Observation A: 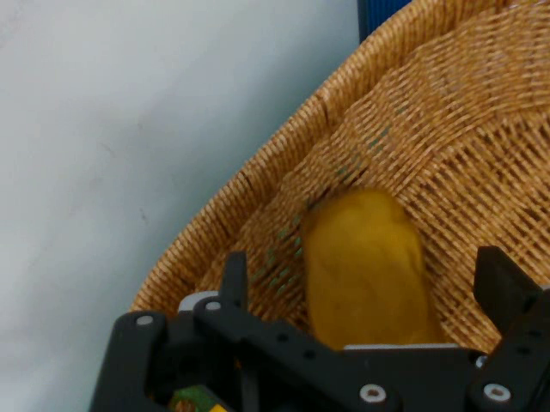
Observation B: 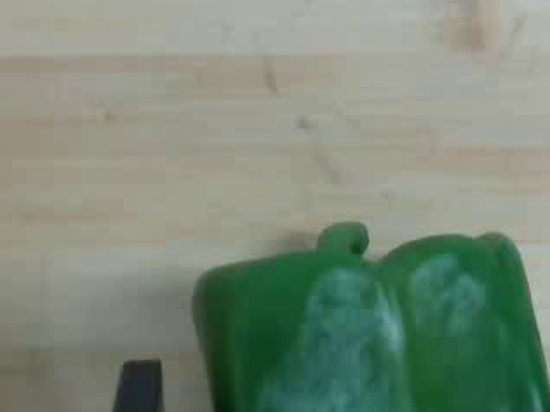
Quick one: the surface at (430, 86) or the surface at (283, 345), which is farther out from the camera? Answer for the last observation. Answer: The surface at (430, 86)
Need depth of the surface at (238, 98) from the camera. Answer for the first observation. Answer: 40.8cm
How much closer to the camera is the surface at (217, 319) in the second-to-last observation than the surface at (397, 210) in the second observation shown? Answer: 12.1cm
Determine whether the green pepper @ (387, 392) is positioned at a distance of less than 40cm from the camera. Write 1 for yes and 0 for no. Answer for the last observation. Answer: 1
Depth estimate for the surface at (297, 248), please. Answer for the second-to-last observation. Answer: 25.8cm
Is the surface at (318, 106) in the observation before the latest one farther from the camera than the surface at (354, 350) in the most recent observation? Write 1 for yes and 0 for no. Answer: 1
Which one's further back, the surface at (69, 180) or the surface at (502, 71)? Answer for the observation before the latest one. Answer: The surface at (69, 180)
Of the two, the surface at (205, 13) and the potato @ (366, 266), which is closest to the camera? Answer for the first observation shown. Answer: The potato @ (366, 266)
